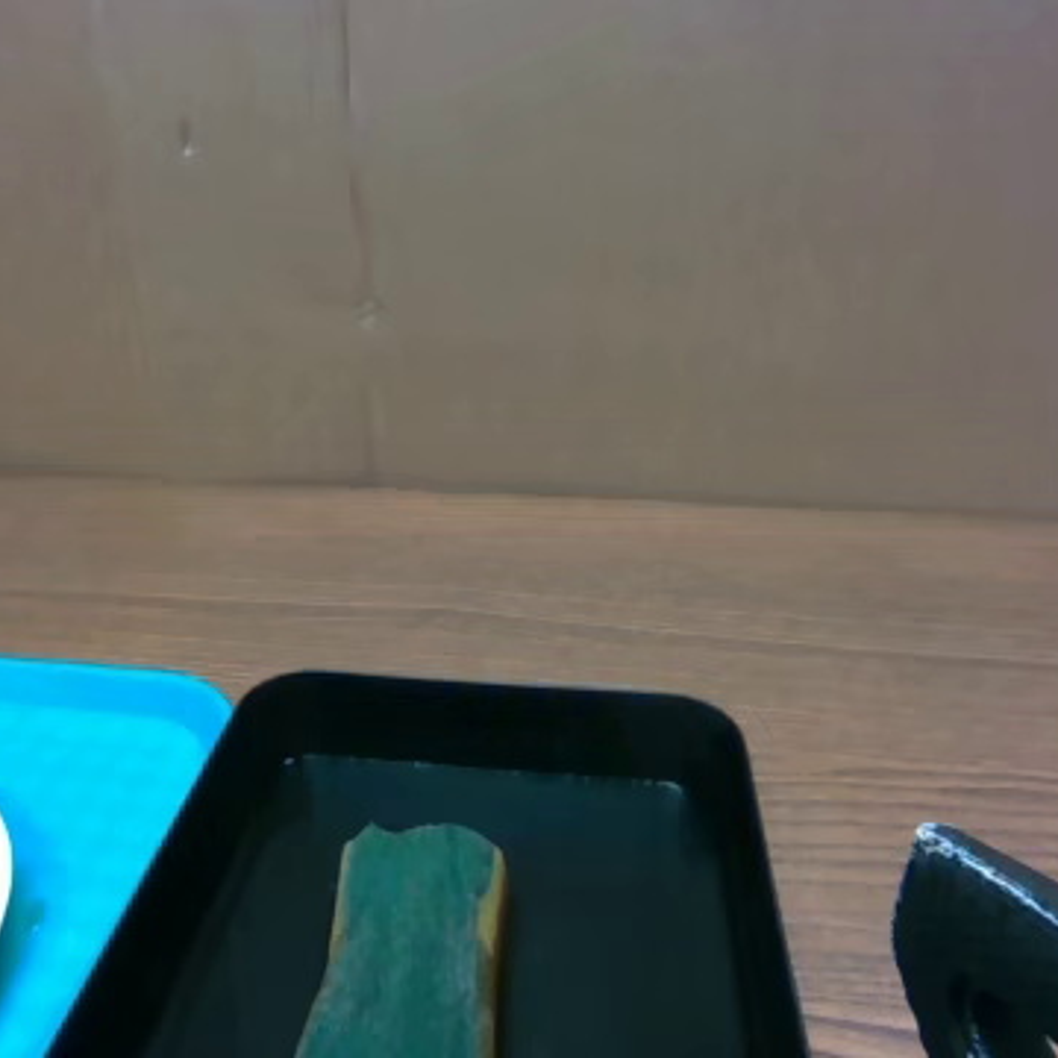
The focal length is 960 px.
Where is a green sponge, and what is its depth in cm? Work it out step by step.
Location: (407, 988)
Edge pixels: (330, 938), (497, 951)
Apparent size = √((497 - 330)² + (951 - 938)²) = 168 px
Physical size ≈ 5.0 cm
Distance = focal length · physical size / apparent size = 960 · 5.0 / 168 = 28.6 cm
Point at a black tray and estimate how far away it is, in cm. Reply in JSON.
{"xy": [598, 777], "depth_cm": 37.0}
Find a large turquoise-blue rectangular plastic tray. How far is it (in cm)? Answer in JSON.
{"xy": [80, 739], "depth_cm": 40.8}
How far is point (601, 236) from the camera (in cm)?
55.3
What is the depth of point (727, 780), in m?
0.336
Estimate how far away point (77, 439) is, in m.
0.681
